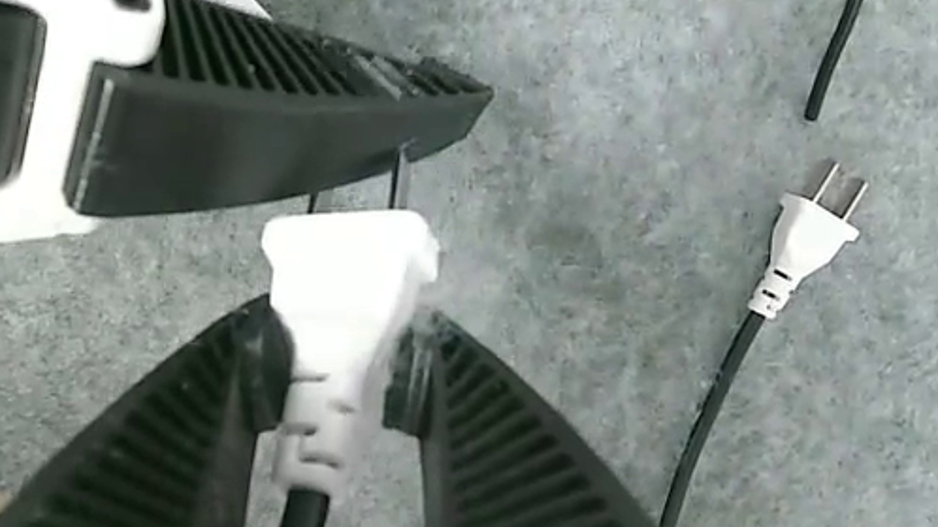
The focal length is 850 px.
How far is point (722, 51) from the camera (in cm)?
28.1
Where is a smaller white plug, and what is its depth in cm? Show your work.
Pixel: (814, 230)
Edge pixels: (780, 218), (825, 264)
Size in the image = sqrt((825 - 780)^2 + (264 - 218)^2) = 64 px
Physical size: about 2.1 cm
Distance from the camera = focal length * physical size / size in the image = 850 * 2.1 / 64 = 27.9 cm
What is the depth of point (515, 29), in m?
0.263
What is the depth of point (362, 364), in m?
0.121
